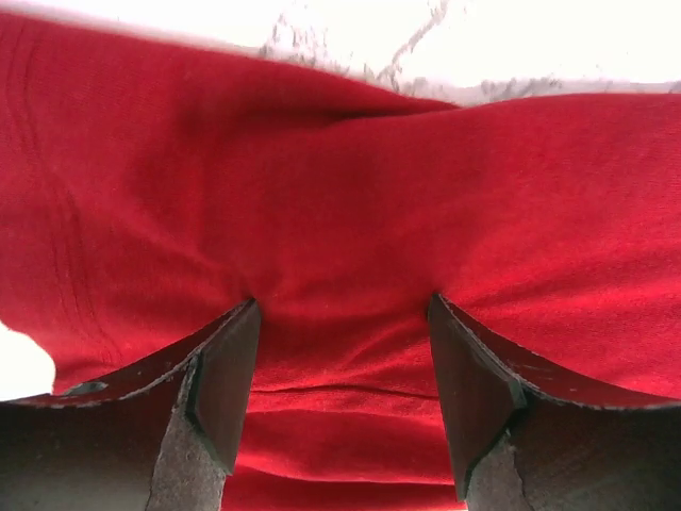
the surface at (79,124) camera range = 117 millimetres.
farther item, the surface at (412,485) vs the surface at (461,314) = The surface at (412,485).
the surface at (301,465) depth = 168 millimetres.
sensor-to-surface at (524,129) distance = 112 millimetres.
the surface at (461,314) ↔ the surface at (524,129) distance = 54 millimetres.
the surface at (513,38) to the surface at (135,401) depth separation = 45 millimetres.
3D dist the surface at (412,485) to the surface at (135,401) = 149 millimetres.
